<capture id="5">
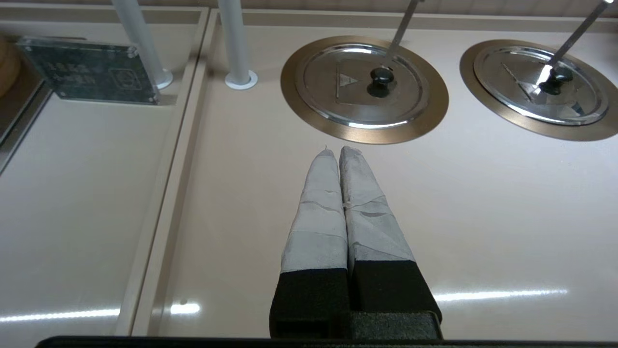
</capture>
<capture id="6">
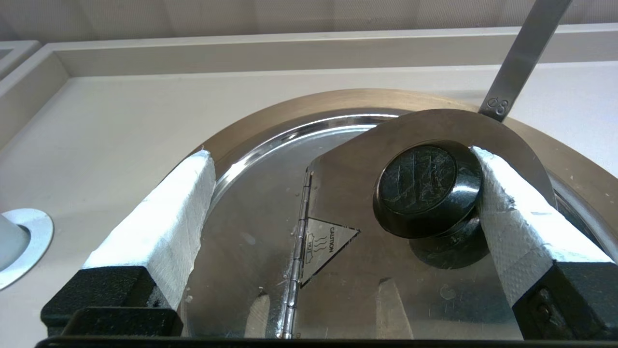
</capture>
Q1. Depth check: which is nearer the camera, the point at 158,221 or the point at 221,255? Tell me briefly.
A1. The point at 158,221, by the look of it.

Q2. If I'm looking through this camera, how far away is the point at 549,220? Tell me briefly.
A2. About 8.0 centimetres.

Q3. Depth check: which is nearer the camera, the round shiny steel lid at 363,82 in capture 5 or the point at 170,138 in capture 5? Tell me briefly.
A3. Closer: the point at 170,138 in capture 5

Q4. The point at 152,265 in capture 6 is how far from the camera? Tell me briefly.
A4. 7.3 centimetres or so.

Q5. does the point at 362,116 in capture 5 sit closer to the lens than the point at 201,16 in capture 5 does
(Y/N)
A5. Y.

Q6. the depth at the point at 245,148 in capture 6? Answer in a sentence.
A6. The point at 245,148 in capture 6 sits about 20.2 centimetres away.

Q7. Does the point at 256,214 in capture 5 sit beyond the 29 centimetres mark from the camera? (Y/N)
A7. Y.

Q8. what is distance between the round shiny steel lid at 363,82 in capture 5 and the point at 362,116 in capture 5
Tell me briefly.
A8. Roughly 9.2 centimetres.

